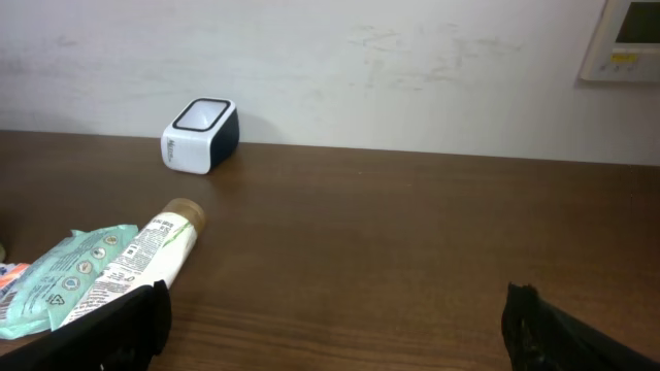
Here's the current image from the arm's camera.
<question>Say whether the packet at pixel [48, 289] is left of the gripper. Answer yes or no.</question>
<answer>Yes.</answer>
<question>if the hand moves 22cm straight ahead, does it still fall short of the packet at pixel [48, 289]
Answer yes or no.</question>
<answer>No.</answer>
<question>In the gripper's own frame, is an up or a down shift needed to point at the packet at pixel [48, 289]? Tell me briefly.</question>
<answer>It's down.</answer>
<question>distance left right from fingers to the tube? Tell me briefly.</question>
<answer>16cm to the left.</answer>
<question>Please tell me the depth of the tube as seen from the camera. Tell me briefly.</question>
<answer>Approximately 30cm.</answer>
